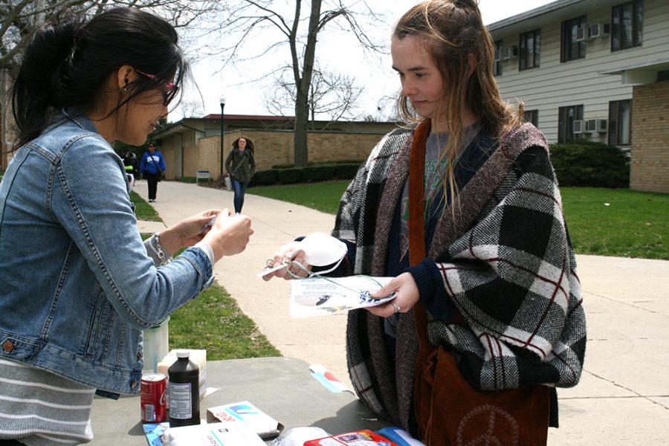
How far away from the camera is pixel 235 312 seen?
6.41 m

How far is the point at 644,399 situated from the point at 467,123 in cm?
294

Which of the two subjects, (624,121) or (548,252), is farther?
(624,121)

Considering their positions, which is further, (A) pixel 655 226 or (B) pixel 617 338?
(A) pixel 655 226

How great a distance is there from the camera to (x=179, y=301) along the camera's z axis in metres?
1.69

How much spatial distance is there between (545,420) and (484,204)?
25.9 inches

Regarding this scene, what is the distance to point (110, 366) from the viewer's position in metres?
1.67

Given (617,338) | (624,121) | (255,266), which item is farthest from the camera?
(624,121)

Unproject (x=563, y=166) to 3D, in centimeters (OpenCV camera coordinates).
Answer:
(745, -185, 2177)

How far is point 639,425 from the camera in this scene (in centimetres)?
383

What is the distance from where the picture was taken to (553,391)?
208 centimetres

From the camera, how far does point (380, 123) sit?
47.6 metres

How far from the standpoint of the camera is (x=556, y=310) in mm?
1956

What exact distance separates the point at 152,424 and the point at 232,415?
0.33 m

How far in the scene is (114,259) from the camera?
1.54 meters

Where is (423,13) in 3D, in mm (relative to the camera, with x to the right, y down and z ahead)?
(281, -665, 2123)

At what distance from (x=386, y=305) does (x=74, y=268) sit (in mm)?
832

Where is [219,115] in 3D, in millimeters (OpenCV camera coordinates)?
(-7926, -7413, 46250)

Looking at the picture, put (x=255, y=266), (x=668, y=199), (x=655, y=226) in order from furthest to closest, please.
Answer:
(x=668, y=199), (x=655, y=226), (x=255, y=266)

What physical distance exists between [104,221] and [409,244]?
3.21 feet

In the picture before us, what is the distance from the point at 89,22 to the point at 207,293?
5.61 m

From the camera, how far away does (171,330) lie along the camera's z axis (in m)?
5.75
